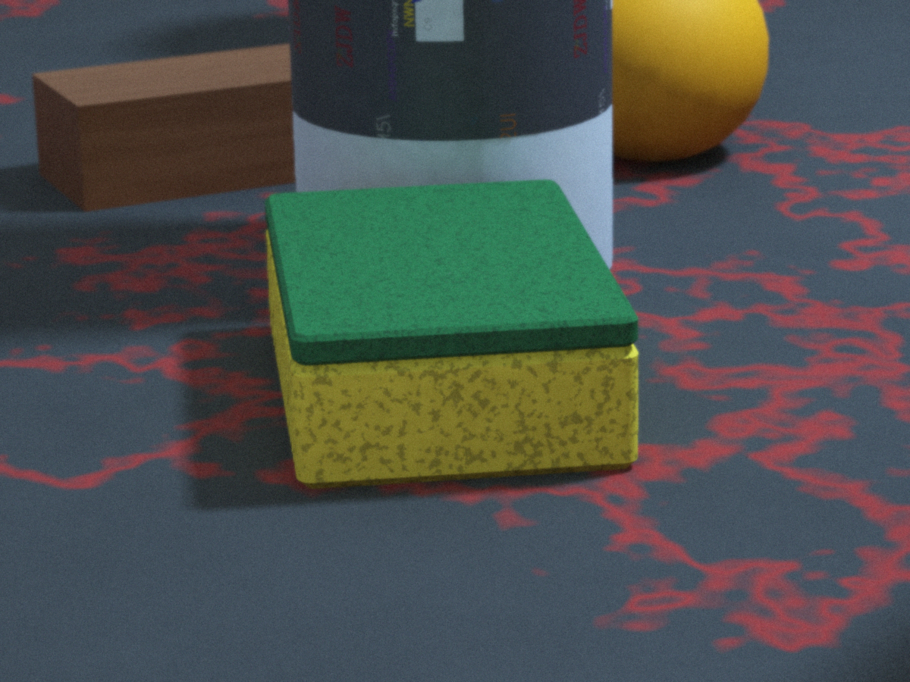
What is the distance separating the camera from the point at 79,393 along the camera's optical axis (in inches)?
21.61

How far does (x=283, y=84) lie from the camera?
2.277ft

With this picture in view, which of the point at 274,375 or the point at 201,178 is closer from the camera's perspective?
the point at 274,375

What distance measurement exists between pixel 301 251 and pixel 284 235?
0.043ft

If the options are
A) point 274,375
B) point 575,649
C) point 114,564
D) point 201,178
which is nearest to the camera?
point 575,649

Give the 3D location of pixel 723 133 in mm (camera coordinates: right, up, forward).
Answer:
(72, 56, 703)

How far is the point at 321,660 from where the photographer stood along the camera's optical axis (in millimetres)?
425

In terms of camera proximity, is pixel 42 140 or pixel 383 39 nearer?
pixel 383 39

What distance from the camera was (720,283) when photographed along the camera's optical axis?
2.007 feet

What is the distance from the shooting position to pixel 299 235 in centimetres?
54.7

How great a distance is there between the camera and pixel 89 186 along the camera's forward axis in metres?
0.679

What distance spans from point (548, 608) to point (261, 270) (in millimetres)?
206

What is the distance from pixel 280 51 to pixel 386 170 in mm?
150

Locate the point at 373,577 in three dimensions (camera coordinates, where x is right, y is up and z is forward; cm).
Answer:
(-1.4, -4.1, 45.6)

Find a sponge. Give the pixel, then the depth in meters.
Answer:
(447, 335), 0.487 meters

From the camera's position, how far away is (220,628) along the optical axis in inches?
17.23

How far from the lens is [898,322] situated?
582 mm

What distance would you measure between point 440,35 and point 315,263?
2.97 inches
